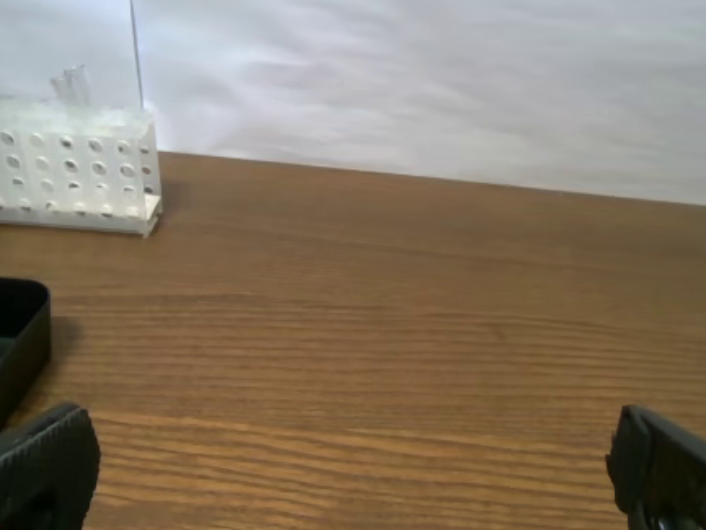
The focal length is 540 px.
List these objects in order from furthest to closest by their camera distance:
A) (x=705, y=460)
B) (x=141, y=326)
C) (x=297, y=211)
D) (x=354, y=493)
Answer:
(x=297, y=211) > (x=141, y=326) > (x=354, y=493) > (x=705, y=460)

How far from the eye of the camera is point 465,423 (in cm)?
32.2

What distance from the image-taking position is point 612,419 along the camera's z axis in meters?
0.338

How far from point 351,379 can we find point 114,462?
0.473 ft

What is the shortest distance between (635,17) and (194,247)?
0.479 m

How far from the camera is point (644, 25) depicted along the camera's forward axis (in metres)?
0.533

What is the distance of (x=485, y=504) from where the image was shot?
0.278 metres

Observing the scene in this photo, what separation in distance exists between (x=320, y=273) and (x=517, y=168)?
30.9cm

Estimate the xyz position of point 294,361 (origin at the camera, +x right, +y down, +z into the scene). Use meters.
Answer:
(-0.039, 0.063, 0.351)

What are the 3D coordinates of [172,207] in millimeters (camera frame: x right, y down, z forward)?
(-172, -54, 508)

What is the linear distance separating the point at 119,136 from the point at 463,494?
0.354 m

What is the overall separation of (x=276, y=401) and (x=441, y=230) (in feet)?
0.889

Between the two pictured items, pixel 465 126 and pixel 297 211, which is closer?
pixel 297 211

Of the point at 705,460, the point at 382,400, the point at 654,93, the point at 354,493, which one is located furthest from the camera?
the point at 654,93

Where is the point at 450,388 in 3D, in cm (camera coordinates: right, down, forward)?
(6.4, 8.1, 34.7)

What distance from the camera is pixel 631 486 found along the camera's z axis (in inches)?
3.55

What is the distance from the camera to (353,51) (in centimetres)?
56.0

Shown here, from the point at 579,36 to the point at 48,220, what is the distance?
532 mm

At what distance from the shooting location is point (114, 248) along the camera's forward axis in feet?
1.445

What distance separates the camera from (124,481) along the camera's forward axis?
10.47 inches

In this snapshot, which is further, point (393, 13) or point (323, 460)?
point (393, 13)

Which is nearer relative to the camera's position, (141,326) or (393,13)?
(141,326)

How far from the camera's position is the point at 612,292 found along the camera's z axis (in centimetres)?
46.4
